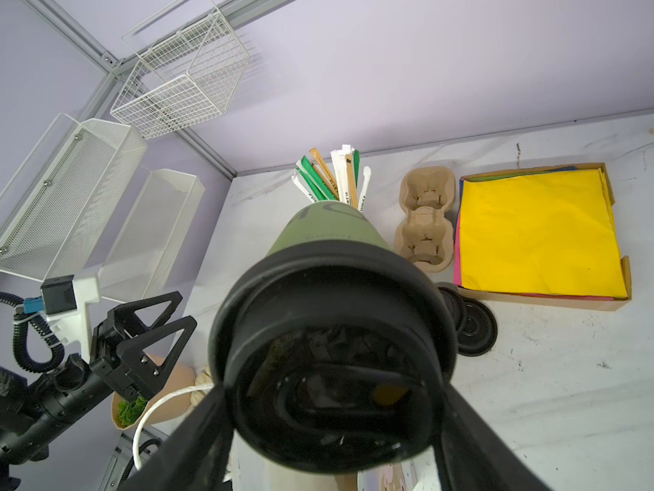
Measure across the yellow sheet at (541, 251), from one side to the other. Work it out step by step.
Physical size ≈ 19.2 cm
Opposite edges: (537, 174), (544, 293)
Size in the image = √((544 − 537)² + (293 − 174)²) = 119 px
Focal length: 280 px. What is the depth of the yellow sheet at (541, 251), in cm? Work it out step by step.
Distance from the camera = focal length × physical size ÷ size in the image = 280 × 19.2 ÷ 119 = 45.2 cm
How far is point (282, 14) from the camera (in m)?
0.49
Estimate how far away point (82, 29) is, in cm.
60.9
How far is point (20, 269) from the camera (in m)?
0.52
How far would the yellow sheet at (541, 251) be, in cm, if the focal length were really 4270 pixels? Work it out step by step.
Distance from the camera = focal length × physical size ÷ size in the image = 4270 × 19.2 ÷ 119 = 688.9 cm
